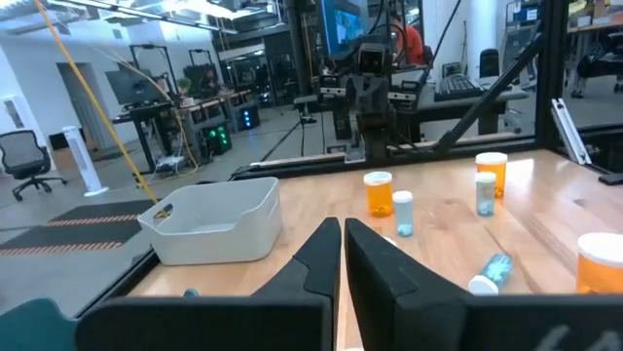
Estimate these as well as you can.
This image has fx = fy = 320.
In the camera view, is neither 'the gripper is left of the pale blue bottle located at (403, 196)' nor 'the pale blue bottle located at (403, 196) is right of the gripper' false? Answer in JSON.
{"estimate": "yes"}
If the gripper must avoid moving toward the pale blue bottle located at (403, 196), should it shift right or left in the camera image? Answer in JSON.
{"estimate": "left"}
Coming at the white cap located at (479, 282) from the side opposite the gripper: is that from the left or right in the image? Answer in JSON.
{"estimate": "right"}
